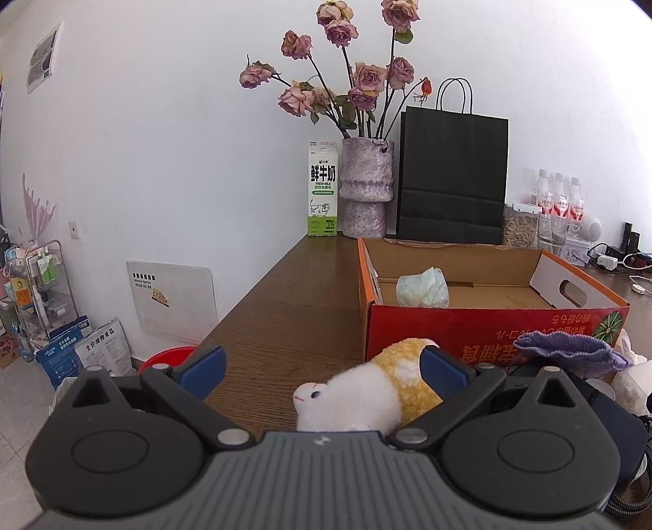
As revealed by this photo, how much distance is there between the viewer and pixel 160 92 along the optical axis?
79.2 cm

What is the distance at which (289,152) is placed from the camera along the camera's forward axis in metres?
0.797

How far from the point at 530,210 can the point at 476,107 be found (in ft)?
1.011

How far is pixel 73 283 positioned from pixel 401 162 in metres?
1.602

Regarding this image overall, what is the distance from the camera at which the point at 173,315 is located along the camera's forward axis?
1078 mm

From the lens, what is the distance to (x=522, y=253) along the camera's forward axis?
433 mm

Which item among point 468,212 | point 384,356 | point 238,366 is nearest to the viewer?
point 384,356

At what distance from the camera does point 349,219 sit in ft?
2.402

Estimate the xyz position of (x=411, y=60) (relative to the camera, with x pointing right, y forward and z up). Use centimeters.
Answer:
(23.4, 64.2, 56.5)

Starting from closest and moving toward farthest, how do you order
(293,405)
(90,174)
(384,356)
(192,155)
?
(384,356) → (293,405) → (192,155) → (90,174)

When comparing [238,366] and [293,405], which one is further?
[238,366]

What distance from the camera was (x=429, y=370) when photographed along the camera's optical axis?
4.91 inches

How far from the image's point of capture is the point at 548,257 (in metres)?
0.409

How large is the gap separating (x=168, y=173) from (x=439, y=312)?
3.175 feet

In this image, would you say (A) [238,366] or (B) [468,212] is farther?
(B) [468,212]

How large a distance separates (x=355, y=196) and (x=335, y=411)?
1.918 feet

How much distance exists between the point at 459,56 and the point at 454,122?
24.4 cm

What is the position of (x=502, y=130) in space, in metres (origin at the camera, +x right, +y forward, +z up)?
(0.414, 0.560, 0.330)

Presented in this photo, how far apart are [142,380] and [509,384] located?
120mm

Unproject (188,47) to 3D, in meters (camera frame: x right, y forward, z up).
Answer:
(-0.443, 0.723, 0.737)

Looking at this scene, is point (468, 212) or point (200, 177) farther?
point (200, 177)

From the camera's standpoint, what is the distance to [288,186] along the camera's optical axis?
32.74 inches

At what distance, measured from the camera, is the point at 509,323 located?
0.231 metres
